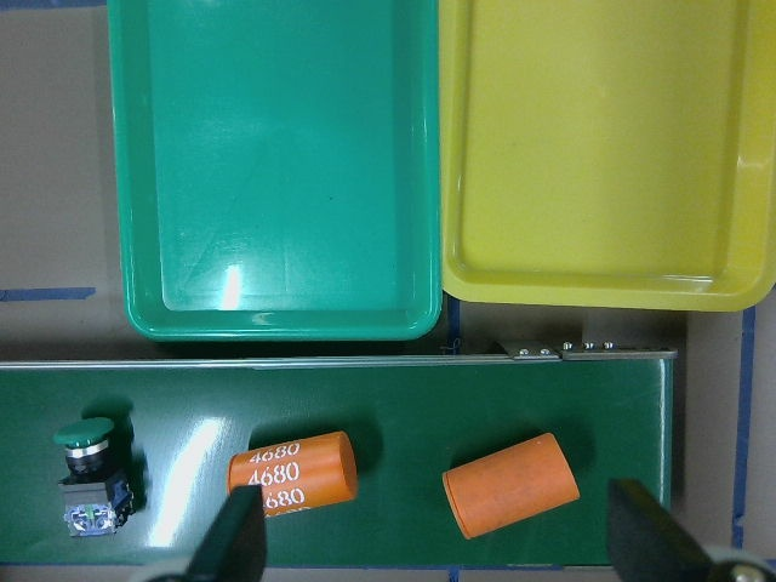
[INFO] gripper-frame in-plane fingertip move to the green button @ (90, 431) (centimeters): left: 23; down: 7
